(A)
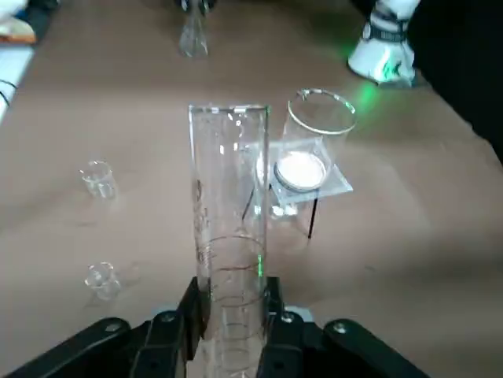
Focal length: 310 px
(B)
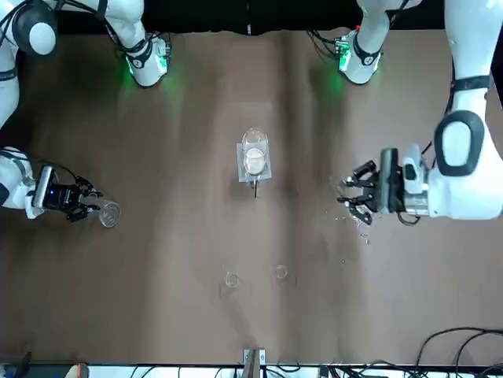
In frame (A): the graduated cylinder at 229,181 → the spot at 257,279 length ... 45 mm.
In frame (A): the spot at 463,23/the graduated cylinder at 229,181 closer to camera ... The graduated cylinder at 229,181.
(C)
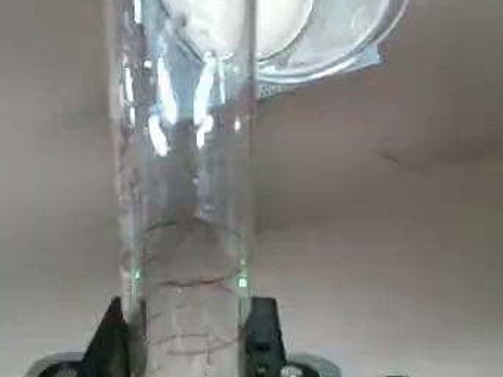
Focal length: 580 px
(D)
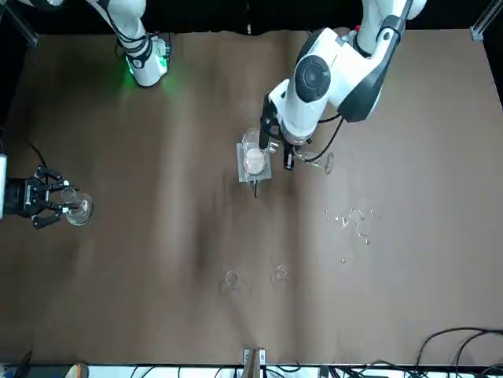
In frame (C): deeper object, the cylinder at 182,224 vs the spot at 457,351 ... The spot at 457,351.
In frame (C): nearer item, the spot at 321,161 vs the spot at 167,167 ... The spot at 167,167.
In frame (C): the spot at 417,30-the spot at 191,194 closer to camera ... The spot at 191,194.
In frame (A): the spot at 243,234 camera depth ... 128 mm.
